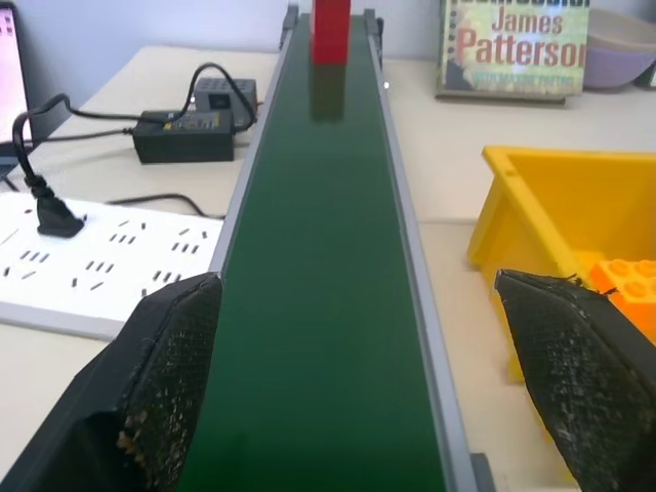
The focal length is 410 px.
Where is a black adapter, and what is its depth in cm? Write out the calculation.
Pixel: (201, 137)
Edges: (133, 140), (233, 135)
Size in pixels = sqrt((233 - 133)^2 + (140 - 135)^2) = 100 px
Actual size ≈ 8.7 cm
Distance from the camera = focal length * actual size / size in pixels = 410 * 8.7 / 100 = 35.7 cm
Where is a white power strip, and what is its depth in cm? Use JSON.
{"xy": [78, 286], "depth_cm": 22.2}
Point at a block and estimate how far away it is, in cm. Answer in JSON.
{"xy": [631, 277], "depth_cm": 21.5}
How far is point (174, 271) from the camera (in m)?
0.233
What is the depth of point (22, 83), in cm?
61.8
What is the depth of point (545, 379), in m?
0.081
